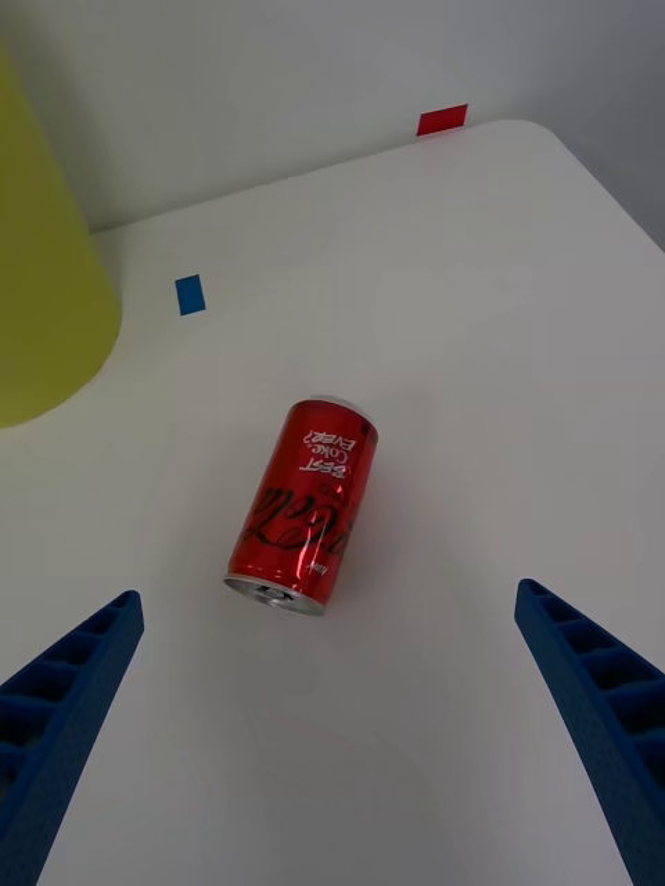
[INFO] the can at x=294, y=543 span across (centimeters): 5.0
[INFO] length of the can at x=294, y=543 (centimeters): 11.2
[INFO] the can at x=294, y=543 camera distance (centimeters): 25.0
